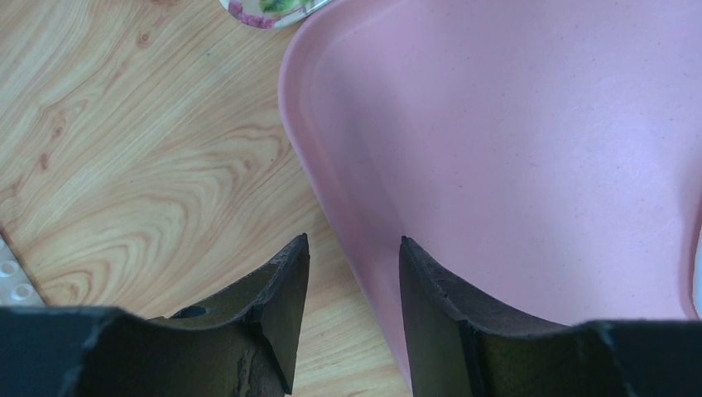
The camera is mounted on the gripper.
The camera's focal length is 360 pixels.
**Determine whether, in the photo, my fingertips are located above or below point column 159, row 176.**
Below

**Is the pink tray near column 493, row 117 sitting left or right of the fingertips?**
Right

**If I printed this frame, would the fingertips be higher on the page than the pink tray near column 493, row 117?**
No

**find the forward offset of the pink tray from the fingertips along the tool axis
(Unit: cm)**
2.6 cm

